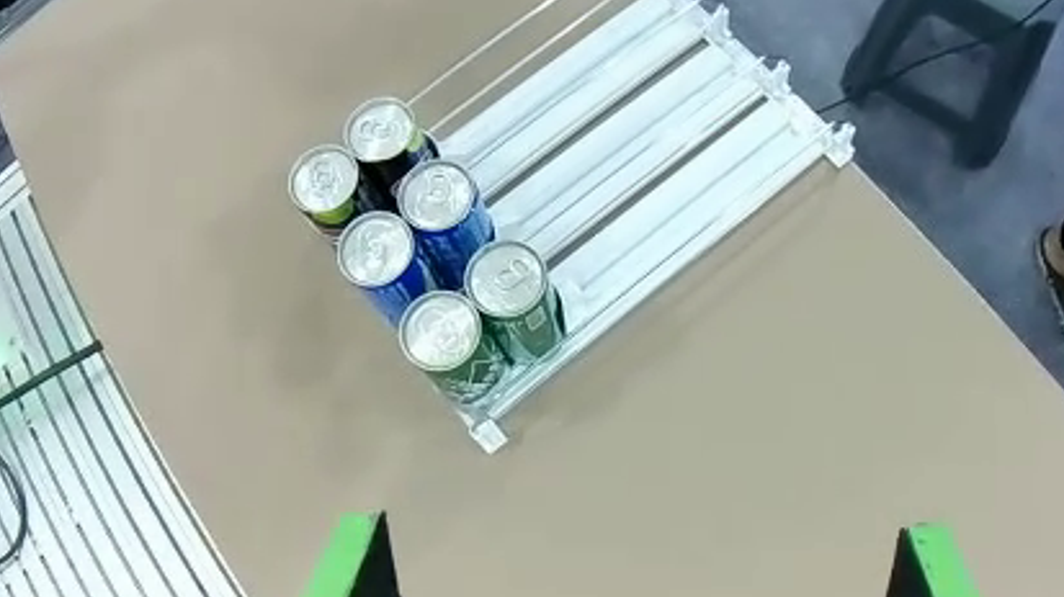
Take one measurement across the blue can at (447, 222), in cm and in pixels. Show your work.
Real span ≈ 4.8 cm
Edge pixels: (417, 239), (483, 203)
Apparent span = √((483 - 417)² + (239 - 203)²) = 75 px
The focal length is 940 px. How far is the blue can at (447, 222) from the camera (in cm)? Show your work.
Distance = focal length · real span / apparent span = 940 · 4.8 / 75 = 60.2 cm
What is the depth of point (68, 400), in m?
0.841
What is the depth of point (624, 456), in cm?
68.1
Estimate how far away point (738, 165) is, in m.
0.748
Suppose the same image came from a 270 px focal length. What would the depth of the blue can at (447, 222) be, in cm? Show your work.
Distance = focal length · real span / apparent span = 270 · 4.8 / 75 = 17.3 cm
